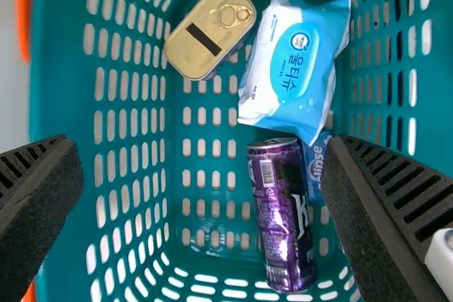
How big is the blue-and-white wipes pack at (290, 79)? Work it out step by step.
Physical size ≈ 12.9 cm
Endpoints: (275, 129), (313, 5)
Apparent size = √((313 - 275)² + (129 - 5)²) = 130 px
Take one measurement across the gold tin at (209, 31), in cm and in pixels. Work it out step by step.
Physical size ≈ 5.9 cm
Endpoints: (188, 13), (233, 52)
Apparent size = √((233 - 188)² + (52 - 13)²) = 60 px
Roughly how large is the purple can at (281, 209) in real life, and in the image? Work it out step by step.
Physical size ≈ 15.1 cm
Endpoints: (272, 140), (293, 291)
Apparent size = √((293 - 272)² + (291 - 140)²) = 152 px
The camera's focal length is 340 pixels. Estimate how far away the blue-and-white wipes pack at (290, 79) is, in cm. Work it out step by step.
Distance = focal length · physical size / apparent size = 340 · 12.9 / 130 = 33.7 cm
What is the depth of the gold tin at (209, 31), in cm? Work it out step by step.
Distance = focal length · physical size / apparent size = 340 · 5.9 / 60 = 33.4 cm
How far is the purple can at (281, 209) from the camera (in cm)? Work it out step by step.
Distance = focal length · physical size / apparent size = 340 · 15.1 / 152 = 33.8 cm
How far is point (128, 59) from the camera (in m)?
0.294
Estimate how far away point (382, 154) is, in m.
0.102
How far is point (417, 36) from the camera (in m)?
0.221
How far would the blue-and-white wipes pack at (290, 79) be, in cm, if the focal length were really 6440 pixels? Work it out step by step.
Distance = focal length · physical size / apparent size = 6440 · 12.9 / 130 = 639.0 cm
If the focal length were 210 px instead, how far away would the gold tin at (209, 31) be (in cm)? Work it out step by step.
Distance = focal length · physical size / apparent size = 210 · 5.9 / 60 = 20.6 cm
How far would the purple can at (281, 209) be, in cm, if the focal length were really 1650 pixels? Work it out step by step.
Distance = focal length · physical size / apparent size = 1650 · 15.1 / 152 = 163.9 cm
